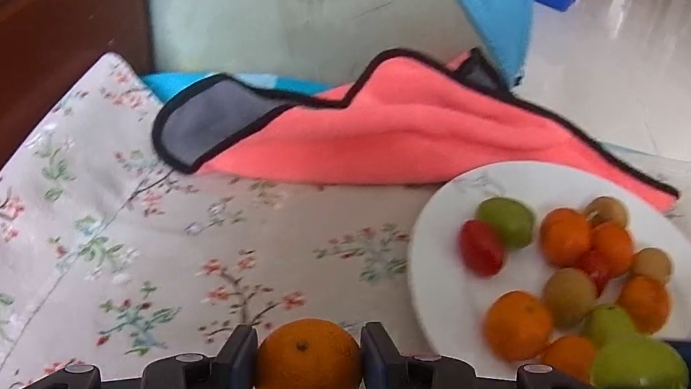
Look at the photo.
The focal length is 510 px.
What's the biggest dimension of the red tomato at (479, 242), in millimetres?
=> Approx. 31 millimetres
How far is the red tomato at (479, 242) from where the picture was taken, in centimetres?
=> Approx. 24.8 centimetres
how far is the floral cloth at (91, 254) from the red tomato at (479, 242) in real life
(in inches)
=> Approx. 8.1 inches
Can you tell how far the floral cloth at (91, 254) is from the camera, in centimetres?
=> Approx. 25.8 centimetres
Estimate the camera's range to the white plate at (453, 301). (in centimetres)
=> Approx. 23.6 centimetres
